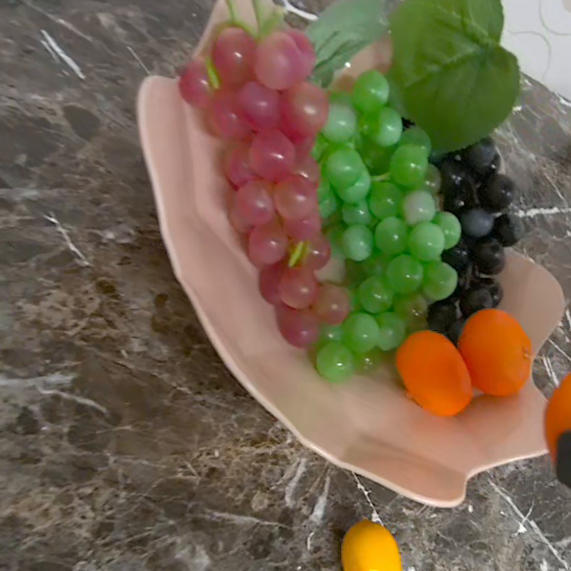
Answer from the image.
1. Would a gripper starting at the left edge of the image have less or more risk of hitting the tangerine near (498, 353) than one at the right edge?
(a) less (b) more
a
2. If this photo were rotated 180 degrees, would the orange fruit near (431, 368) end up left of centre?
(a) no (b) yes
b
